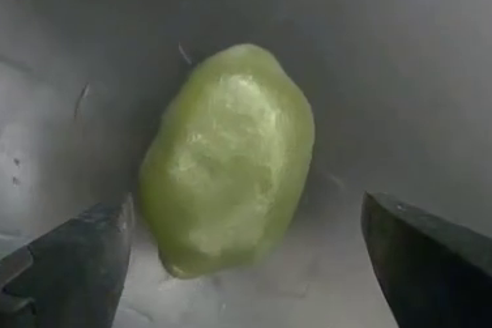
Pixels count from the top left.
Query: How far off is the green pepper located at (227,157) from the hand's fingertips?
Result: 2.5 centimeters
